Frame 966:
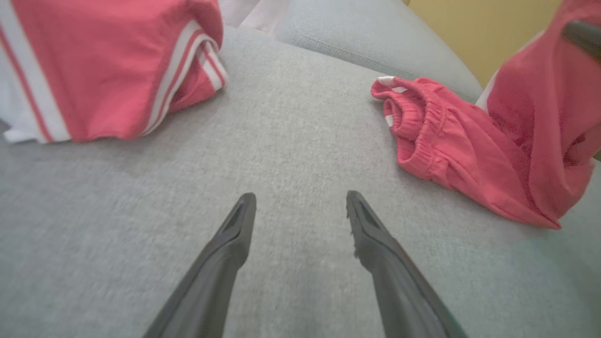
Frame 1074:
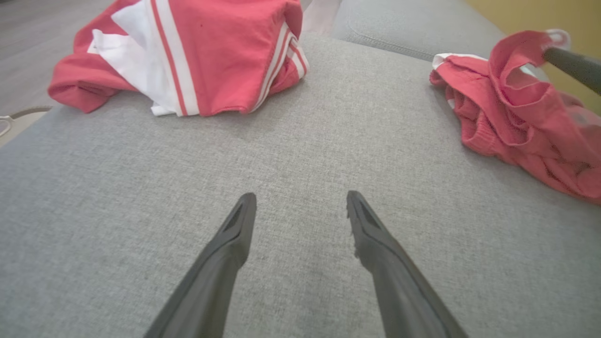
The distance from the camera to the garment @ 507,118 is one hundred seventy-eight millimetres.
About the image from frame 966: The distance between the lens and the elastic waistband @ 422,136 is one hundred seventy-two millimetres.
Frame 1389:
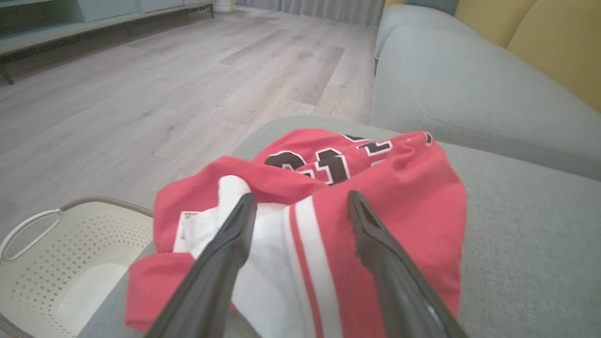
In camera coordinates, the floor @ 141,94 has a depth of one thousand ninety-seven millimetres.
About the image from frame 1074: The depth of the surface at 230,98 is one hundred sixty-nine millimetres.
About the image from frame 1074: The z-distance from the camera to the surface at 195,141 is one hundred sixty-nine millimetres.
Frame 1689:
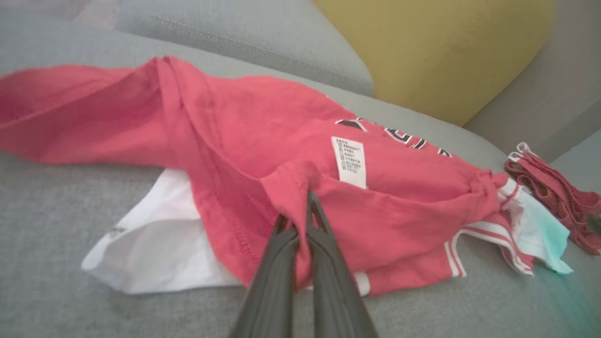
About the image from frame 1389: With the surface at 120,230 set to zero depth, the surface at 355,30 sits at two thousand one hundred sixty-one millimetres.
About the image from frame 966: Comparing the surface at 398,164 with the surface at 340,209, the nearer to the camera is the surface at 340,209.
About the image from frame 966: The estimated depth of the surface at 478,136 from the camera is one hundred seventy-eight millimetres.
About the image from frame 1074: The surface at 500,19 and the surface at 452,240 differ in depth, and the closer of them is the surface at 452,240.
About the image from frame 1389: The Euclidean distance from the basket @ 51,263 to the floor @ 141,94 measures nine hundred thirty-seven millimetres.
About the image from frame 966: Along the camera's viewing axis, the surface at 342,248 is one hundred thirty-eight millimetres out.
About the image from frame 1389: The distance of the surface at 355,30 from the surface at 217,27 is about one thousand five hundred fifty-three millimetres.
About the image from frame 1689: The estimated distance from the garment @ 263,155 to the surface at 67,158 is ninety-four millimetres.
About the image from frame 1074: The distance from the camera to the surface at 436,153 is one hundred ninety millimetres.
